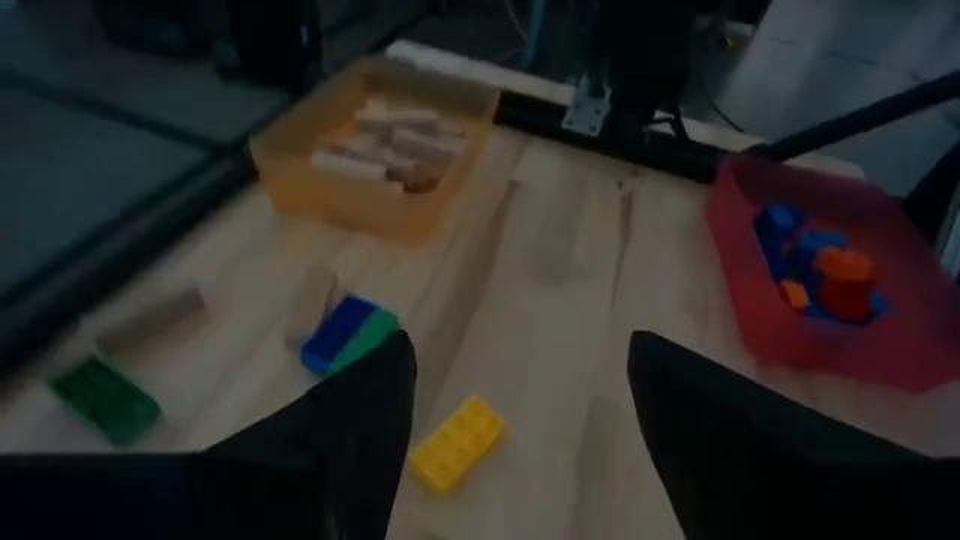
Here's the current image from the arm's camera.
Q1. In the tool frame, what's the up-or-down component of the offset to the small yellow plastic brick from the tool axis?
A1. That's 161 mm down, gripper frame.

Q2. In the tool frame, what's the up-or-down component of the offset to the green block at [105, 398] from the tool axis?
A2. That's 123 mm down, gripper frame.

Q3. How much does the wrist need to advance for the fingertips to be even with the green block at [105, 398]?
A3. 162 mm forward.

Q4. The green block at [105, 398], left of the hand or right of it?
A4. Looks like left.

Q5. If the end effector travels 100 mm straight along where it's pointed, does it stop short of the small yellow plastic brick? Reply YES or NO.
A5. YES

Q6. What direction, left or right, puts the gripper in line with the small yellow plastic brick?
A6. Left for the small yellow plastic brick.

